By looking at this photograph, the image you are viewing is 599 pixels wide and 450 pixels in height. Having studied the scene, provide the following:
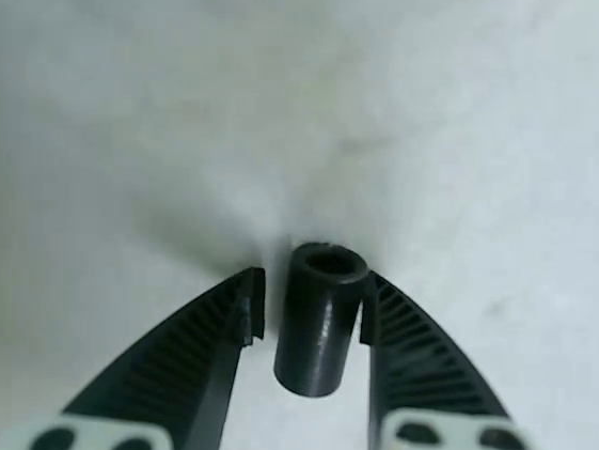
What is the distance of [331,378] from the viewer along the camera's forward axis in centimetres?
13.3

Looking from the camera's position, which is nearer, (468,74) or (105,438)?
(105,438)

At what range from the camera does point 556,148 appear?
0.378ft

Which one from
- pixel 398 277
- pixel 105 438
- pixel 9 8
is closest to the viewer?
pixel 105 438

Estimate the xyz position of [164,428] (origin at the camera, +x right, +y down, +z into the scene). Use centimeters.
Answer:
(-2.3, 3.4, 8.2)

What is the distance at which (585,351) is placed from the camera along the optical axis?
14.3 cm

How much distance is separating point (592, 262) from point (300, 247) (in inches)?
3.05

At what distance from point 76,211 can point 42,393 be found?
69mm

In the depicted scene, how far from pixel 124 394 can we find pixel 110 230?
5.3cm

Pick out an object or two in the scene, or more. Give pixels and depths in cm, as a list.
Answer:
- black sleeve [319,324]: 12.3 cm

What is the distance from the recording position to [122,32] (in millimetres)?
106

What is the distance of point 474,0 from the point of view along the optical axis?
10.1cm

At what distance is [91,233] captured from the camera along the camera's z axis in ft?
0.423

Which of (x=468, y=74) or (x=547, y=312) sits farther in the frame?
(x=547, y=312)

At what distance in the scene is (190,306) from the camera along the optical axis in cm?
11.4

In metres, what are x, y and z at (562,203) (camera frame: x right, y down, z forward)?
(0.066, -0.005, 0.122)

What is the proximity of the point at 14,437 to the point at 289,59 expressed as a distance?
0.088 metres

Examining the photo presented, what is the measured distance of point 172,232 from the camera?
0.128 meters
